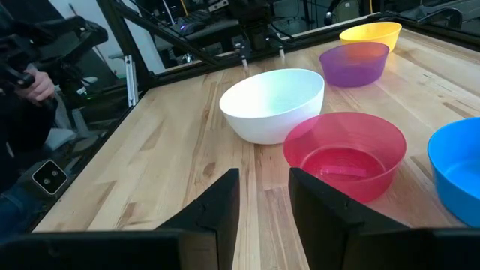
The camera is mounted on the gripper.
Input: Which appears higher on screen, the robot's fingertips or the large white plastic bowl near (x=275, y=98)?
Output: the large white plastic bowl near (x=275, y=98)
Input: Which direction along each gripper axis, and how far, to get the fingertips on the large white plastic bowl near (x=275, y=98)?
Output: 4.4 centimeters to the right, 3.4 centimeters down, 32.9 centimeters forward
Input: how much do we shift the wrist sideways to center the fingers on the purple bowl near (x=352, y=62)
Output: 18.2 centimeters to the right
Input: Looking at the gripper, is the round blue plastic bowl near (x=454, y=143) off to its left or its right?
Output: right
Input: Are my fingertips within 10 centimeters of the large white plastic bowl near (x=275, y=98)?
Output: no
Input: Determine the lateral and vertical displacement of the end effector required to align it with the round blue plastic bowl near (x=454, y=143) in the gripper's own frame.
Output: 19.3 centimeters to the right, 3.4 centimeters down
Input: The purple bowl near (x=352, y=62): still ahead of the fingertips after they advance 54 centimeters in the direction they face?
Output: no
